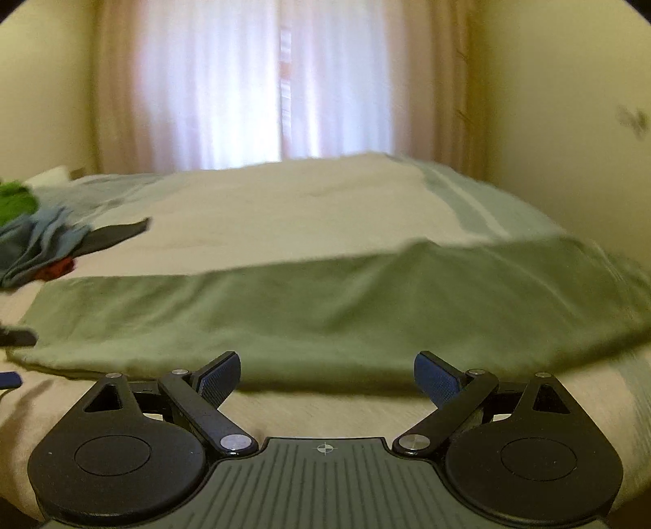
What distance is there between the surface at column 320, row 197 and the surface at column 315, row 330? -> 557 mm
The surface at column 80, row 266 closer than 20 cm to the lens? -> no
